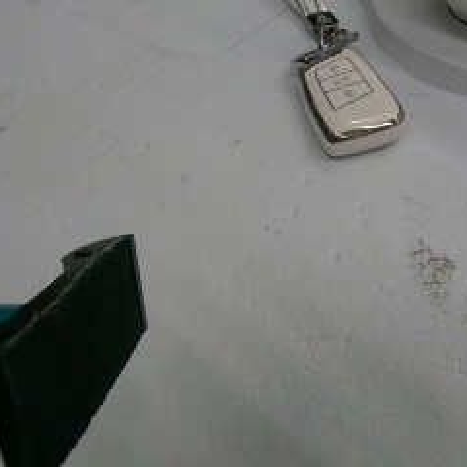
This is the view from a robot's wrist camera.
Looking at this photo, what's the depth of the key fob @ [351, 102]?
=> 19.6 centimeters.
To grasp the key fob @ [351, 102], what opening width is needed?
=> 3.9 centimeters.
